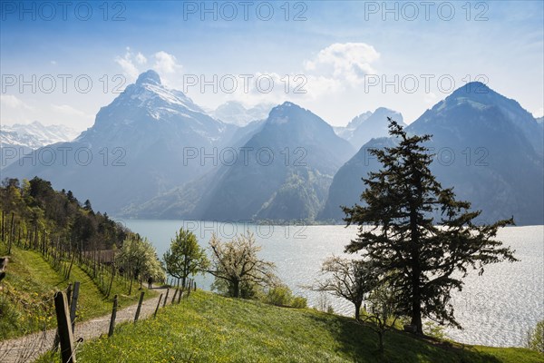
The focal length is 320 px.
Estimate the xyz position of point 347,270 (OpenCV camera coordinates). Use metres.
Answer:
(13.17, 15.54, 55.78)

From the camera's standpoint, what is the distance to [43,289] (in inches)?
1125

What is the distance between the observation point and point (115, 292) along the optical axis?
43.4 m

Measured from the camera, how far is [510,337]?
252 feet

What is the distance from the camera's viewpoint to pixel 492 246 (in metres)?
35.4

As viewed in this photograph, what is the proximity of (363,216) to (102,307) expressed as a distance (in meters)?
30.6

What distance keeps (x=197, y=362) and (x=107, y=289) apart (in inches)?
1375

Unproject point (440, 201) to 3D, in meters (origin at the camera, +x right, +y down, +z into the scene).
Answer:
(18.98, 2.20, 36.19)

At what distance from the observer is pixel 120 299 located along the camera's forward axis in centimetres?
3988

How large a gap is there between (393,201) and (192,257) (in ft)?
160

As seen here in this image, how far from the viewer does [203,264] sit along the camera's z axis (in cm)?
7375

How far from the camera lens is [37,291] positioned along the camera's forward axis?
27469 millimetres

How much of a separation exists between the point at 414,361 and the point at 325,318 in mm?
11991

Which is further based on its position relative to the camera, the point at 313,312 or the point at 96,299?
the point at 313,312

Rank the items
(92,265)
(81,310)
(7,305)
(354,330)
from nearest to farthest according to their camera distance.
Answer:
(7,305) < (81,310) < (354,330) < (92,265)

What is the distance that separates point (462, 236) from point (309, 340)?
20385 mm

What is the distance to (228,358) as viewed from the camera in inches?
615

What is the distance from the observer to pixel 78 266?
176ft

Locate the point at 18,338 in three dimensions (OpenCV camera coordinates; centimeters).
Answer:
(-1509, 931, 1909)

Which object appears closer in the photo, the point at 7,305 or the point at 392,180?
the point at 7,305

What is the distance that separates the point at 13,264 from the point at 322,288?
43005 mm

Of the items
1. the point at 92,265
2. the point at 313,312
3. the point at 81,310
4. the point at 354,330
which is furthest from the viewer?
the point at 92,265
